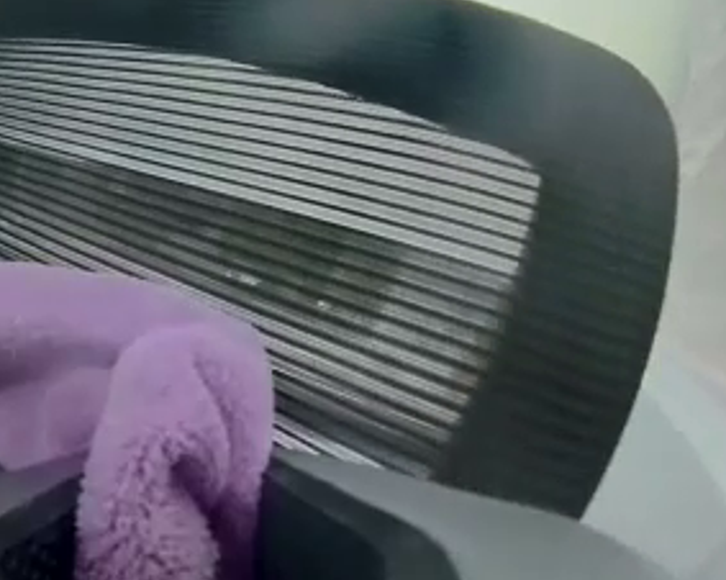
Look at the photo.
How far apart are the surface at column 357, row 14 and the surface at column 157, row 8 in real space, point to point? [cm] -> 8.5
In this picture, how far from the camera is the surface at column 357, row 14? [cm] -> 11.8
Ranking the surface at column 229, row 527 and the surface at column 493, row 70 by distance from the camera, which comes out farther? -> surface at column 493, row 70
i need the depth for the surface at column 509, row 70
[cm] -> 11.7
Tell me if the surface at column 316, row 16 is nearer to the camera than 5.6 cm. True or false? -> False.
